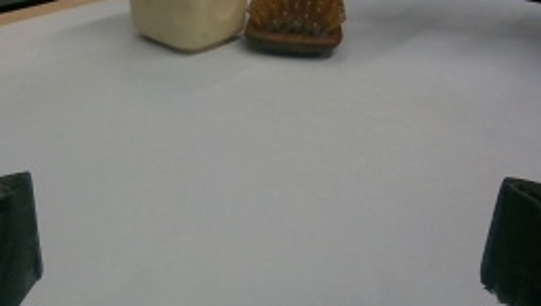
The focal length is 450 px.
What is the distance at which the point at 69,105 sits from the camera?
0.951 feet

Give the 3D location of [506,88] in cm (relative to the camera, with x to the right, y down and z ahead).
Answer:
(17.9, -4.9, 37.1)

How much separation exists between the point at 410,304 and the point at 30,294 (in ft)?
0.494

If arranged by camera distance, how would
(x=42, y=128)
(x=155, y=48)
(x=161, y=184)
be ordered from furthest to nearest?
(x=155, y=48), (x=42, y=128), (x=161, y=184)

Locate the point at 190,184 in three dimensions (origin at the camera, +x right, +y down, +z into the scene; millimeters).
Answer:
(-42, 16, 233)

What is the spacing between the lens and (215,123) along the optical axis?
28.7 cm

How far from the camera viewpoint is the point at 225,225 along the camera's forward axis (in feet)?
0.690

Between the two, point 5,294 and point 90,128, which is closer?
point 5,294

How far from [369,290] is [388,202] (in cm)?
6.1

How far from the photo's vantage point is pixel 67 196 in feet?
0.704

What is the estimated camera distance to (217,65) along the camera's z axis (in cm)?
36.3

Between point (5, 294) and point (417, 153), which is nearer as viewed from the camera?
point (5, 294)

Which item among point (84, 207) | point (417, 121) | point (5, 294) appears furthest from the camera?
point (417, 121)

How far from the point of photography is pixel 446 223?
0.751 ft

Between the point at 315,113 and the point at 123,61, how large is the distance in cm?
16.1

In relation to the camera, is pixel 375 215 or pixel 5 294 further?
pixel 375 215

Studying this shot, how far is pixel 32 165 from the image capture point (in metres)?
0.232

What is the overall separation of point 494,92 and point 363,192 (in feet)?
0.592

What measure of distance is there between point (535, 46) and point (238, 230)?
381mm

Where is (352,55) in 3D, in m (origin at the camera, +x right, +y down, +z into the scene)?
(0.069, -0.084, 0.404)

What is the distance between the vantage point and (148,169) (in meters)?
0.240

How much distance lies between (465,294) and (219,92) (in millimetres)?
203

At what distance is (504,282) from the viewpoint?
0.086 meters
